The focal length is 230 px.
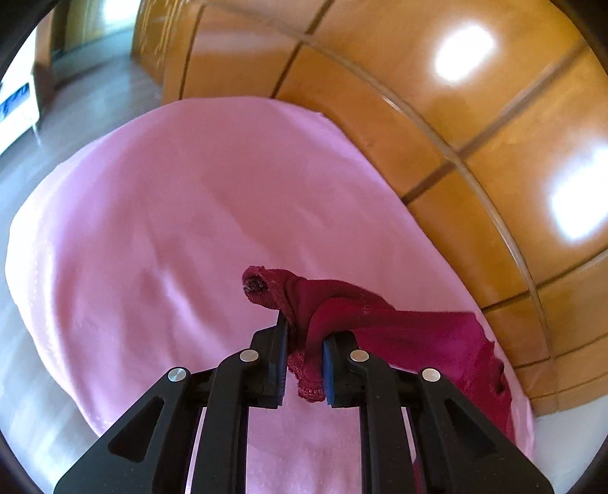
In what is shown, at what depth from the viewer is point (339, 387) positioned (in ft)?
0.233

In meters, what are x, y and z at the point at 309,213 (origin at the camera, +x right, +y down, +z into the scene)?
(0.008, -0.058, 0.322)

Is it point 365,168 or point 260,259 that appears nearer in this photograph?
point 260,259

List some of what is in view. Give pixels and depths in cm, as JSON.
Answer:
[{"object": "pink sheet", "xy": [171, 209], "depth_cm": 23.3}]

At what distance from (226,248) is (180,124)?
223mm

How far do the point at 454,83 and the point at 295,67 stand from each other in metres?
0.338

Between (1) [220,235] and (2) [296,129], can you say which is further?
(2) [296,129]

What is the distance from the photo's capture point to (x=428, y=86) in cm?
29.4

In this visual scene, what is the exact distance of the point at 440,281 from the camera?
1.314 ft

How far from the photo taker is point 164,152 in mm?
256

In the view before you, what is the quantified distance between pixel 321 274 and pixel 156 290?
18.8 centimetres

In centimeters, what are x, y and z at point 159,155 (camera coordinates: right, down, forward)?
(-19.3, -13.3, 25.0)

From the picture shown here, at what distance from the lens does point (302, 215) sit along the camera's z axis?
315 millimetres

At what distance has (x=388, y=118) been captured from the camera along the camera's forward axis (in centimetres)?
38.9

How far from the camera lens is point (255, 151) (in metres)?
0.325

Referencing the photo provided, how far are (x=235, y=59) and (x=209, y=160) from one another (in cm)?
44.3

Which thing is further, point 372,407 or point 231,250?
point 231,250

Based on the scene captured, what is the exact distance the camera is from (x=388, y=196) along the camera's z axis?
42.4cm
